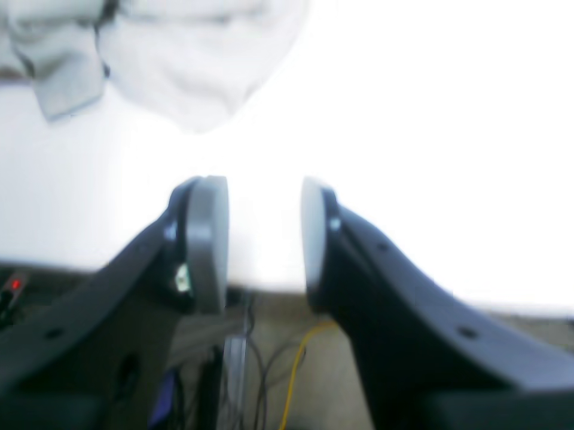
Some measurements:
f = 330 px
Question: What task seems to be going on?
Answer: Handling or folding cloth

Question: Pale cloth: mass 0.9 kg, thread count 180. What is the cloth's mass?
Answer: 0.9 kg

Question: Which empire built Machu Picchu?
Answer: The Inca Empire

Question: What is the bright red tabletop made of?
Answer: The tabletop is white, not red, and its material isn't clear from the photo.

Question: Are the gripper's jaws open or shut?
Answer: Open

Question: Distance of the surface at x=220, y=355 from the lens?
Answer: ~87.3 centimetres

